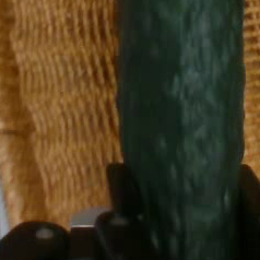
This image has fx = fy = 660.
| the cucumber located at x=186, y=38 camera depth | 5.9 inches |
| closer one (pixel x=238, y=242, pixel x=107, y=130) | Pixel x=238, y=242 |
| camera depth of pixel x=240, y=211 | 6.3 inches |
| Distance (the cucumber located at x=186, y=38, pixel x=150, y=91) | 0.6 inches |
| depth at pixel x=90, y=1 | 11.5 inches |
| viewer distance to pixel x=119, y=179 | 6.3 inches |
| pixel x=150, y=91 depth estimate | 6.1 inches |
| pixel x=65, y=156 depth estimate | 10.8 inches |
